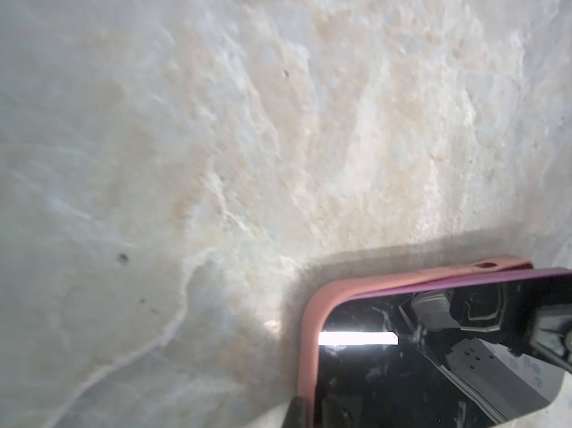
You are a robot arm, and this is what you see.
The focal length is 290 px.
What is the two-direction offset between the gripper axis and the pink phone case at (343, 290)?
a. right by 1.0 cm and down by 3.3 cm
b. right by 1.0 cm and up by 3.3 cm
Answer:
b.
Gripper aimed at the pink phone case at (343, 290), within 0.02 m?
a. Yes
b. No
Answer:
b.
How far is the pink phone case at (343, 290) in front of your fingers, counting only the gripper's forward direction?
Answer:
1.7 cm
